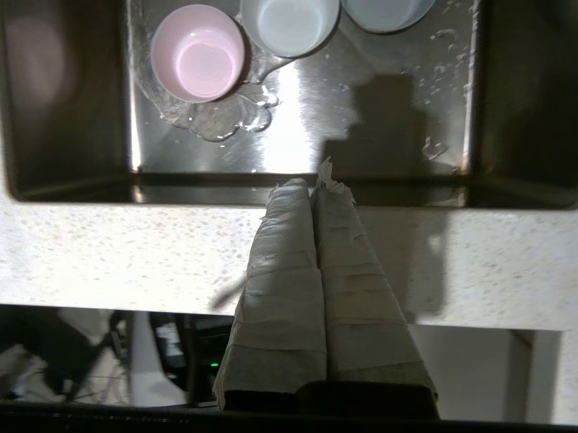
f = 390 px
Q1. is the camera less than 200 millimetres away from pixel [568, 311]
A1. no

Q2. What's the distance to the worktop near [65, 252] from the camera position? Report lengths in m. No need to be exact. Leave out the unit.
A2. 0.35

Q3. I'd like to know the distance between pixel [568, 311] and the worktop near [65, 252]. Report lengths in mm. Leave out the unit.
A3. 433

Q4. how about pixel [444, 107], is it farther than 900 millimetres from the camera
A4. no

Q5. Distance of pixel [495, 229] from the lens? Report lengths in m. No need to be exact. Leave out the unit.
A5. 0.31

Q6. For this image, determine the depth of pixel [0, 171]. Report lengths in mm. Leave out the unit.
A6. 343

